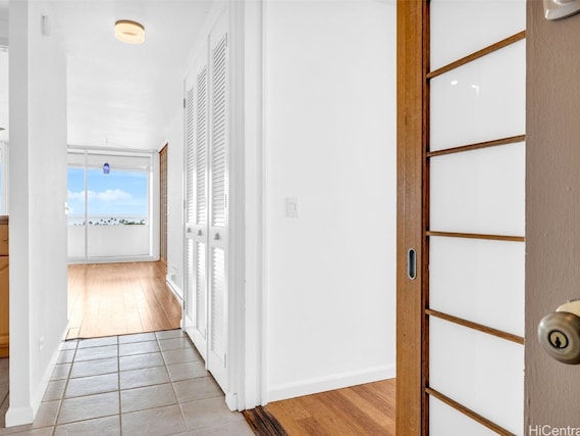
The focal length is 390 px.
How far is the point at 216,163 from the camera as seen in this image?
102 inches

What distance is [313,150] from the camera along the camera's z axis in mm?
2290

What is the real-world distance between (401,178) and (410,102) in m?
0.24

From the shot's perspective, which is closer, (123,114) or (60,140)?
(60,140)

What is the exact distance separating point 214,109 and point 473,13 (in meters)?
1.89

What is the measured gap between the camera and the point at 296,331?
7.42 feet

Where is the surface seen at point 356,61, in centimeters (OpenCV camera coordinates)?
(41, -97, 241)

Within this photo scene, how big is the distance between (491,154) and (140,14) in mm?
2765

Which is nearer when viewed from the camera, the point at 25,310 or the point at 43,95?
the point at 25,310

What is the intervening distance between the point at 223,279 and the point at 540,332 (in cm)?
213

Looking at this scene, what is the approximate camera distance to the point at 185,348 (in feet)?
10.4

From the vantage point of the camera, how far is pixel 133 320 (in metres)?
4.00

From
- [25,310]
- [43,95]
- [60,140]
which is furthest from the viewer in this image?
[60,140]

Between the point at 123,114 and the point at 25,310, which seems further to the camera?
the point at 123,114

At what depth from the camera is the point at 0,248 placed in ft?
9.29

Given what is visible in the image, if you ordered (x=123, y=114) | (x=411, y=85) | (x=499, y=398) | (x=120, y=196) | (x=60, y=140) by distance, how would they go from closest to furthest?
1. (x=499, y=398)
2. (x=411, y=85)
3. (x=60, y=140)
4. (x=123, y=114)
5. (x=120, y=196)

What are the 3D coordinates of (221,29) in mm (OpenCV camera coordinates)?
(-434, -1196, 2459)

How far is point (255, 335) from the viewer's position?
83.8 inches

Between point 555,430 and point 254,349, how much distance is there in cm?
187

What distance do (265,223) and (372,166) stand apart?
817 millimetres

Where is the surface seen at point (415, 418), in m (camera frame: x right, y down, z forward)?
(0.39, 0.62, 1.21)

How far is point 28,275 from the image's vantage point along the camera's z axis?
2.06 metres

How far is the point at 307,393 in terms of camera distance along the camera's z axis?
7.47ft
